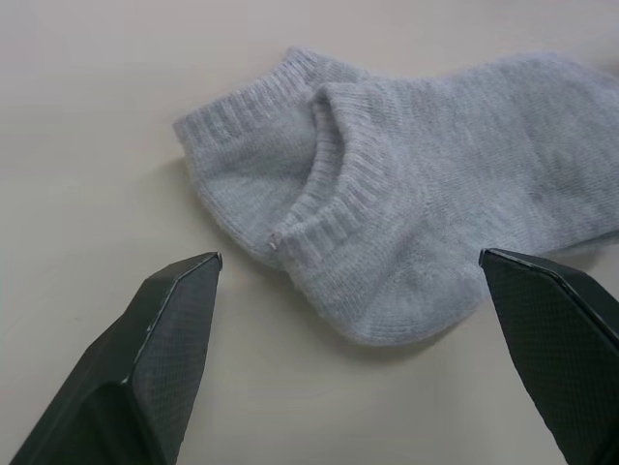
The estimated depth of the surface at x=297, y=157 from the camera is 109 mm.
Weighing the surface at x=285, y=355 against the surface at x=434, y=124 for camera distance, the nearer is the surface at x=285, y=355.
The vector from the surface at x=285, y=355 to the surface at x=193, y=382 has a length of 31 mm.
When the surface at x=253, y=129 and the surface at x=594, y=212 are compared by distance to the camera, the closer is the surface at x=253, y=129.
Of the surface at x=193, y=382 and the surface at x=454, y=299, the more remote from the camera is the surface at x=454, y=299.
